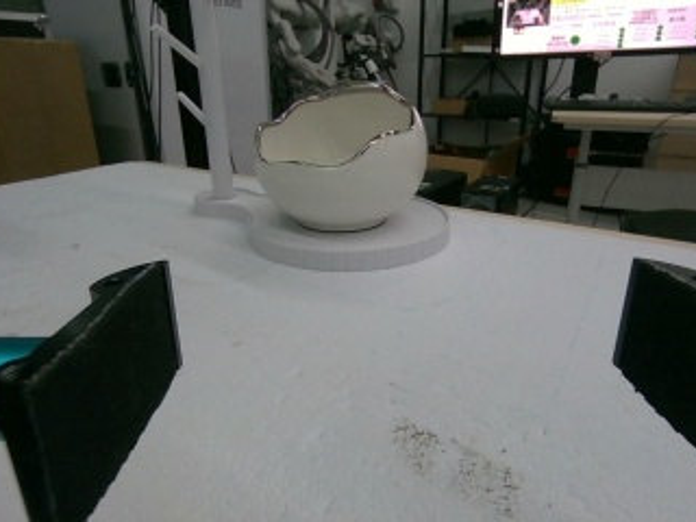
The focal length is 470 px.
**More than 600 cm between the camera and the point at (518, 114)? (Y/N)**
N.

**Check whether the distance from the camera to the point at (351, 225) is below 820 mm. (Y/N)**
Y.

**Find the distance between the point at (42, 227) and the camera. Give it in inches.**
17.1 in.

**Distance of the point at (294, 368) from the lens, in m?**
0.223 m.

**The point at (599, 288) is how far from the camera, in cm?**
29.7 cm.

